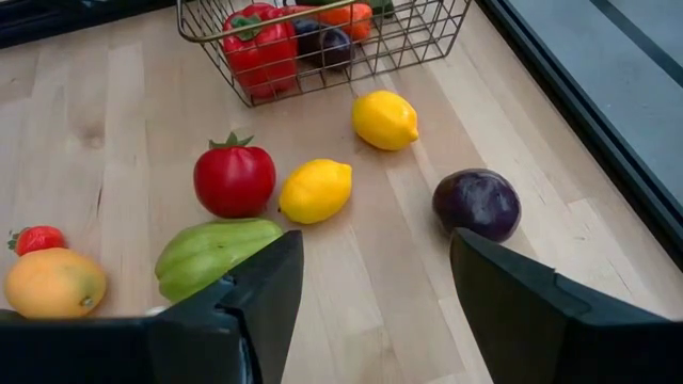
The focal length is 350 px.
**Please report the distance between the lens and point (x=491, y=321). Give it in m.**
0.082 meters.

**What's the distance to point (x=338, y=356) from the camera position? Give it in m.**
0.272 meters.

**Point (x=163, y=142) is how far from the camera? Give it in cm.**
38.3 centimeters.

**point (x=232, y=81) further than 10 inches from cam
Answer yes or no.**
Yes.

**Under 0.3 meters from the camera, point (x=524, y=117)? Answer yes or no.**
No.

